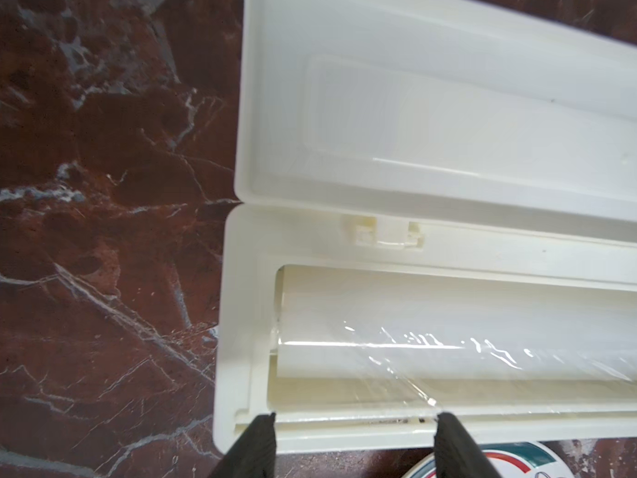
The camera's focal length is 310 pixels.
If we moved the plate seen at (531, 468) instead of the camera, which way sideways would it need to go to be horizontally centred in the photo?
Answer: left
If the robot picked up the plastic wrap seen at (390, 343), which way would it have to carry it in the image to reach the plate seen at (531, 468), down or up?
Answer: down
hey, in this photo is the plate seen at (531, 468) on the left or right side of the plastic wrap seen at (390, 343)?
Answer: right
From the camera's viewpoint, does the plastic wrap seen at (390, 343) sit closer or farther than the plate seen at (531, 468)?
Answer: closer
